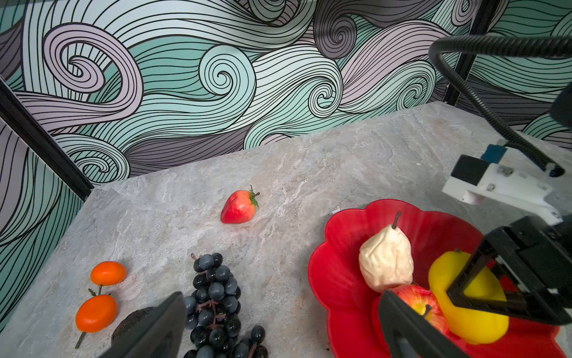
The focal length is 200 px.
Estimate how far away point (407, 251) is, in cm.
23.6
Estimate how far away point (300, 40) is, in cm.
50.4
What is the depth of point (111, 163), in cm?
54.6
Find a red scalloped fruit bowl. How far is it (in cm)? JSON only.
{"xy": [438, 233], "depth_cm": 29.9}
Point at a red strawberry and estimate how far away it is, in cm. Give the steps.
Pixel: (239, 210)
Opposite edges: (227, 199), (255, 213)
Size in pixels = sqrt((255 - 227)^2 + (213 - 199)^2) = 31 px
Actual size ≈ 5.8 cm
Distance from the camera = focal length * actual size / size in pixels = 200 * 5.8 / 31 = 37.4 cm
